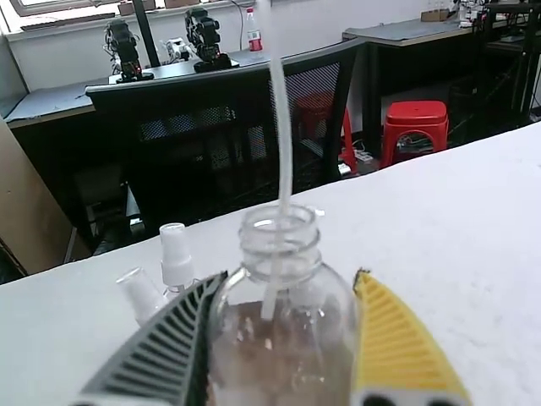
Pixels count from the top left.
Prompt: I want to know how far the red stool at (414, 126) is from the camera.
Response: Roughly 62.6 inches from the viewpoint.

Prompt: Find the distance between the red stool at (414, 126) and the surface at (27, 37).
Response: 68.5 inches

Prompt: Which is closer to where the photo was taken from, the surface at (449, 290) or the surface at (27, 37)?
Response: The surface at (449, 290) is nearer the lens.

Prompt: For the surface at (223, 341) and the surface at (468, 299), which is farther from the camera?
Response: the surface at (468, 299)

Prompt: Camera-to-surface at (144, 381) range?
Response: Close to 3.1 inches.

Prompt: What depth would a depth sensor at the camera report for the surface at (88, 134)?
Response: I'd say 58.6 inches.

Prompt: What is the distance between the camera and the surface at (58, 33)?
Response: Around 69.0 inches.

